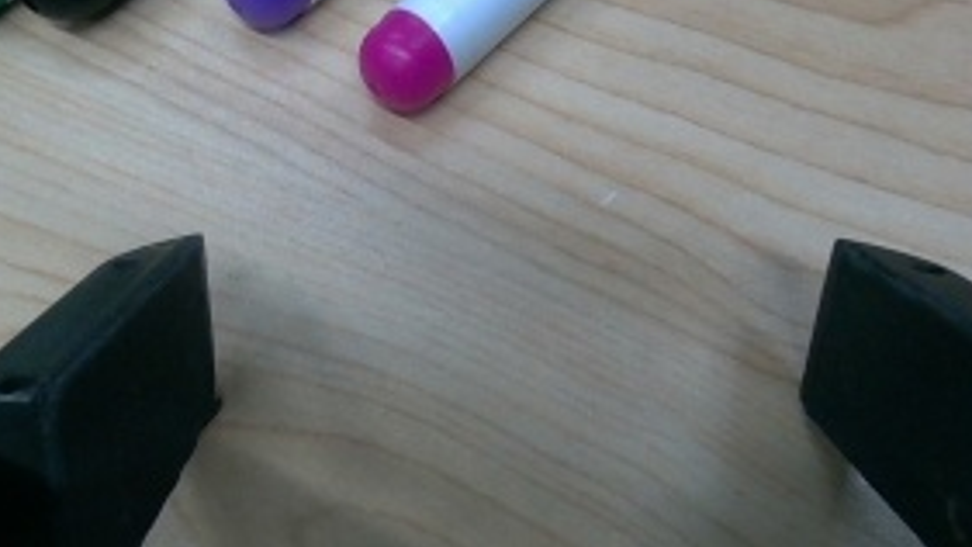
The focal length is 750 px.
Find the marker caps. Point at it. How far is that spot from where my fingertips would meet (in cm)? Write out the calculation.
Where the fingertips would meet: at (494, 292), depth ≈ 11.2 cm
Marker caps: at (402, 57), depth ≈ 11.4 cm
Forward = object depth - fingertip depth = 11.4 - 11.2 = 0.2 cm
Right of the fingertips ≈ -1.4 cm
Down from the fingertips ≈ -3.5 cm
Distance = √(forward² + right² + down²) = √(0.2² + (-1.4)² + (-3.5)²) = 3.8 cm
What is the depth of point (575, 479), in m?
0.10
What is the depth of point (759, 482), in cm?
9.7
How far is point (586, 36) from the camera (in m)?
0.13
